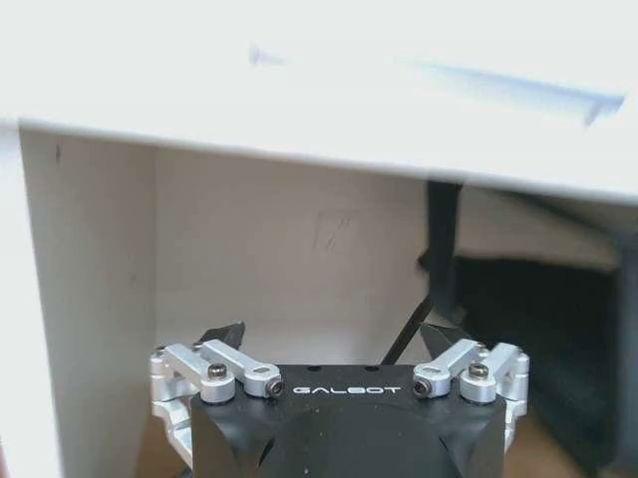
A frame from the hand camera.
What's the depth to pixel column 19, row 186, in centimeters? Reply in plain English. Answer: From the viewpoint of this photo, pixel column 19, row 186 is 21.9 cm away.
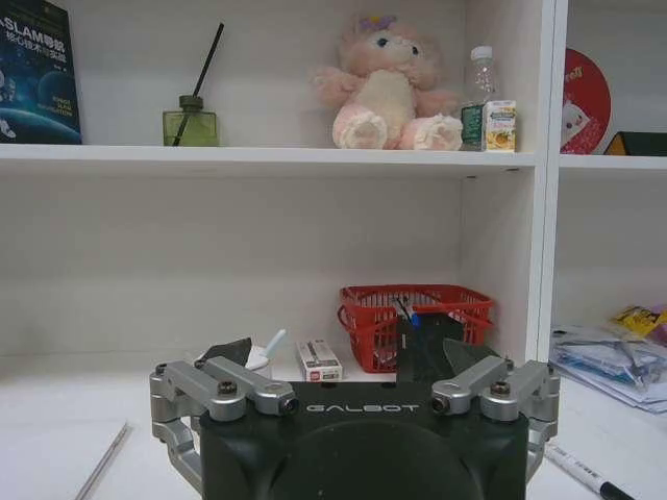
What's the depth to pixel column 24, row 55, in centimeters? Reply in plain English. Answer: From the viewpoint of this photo, pixel column 24, row 55 is 60.8 cm away.
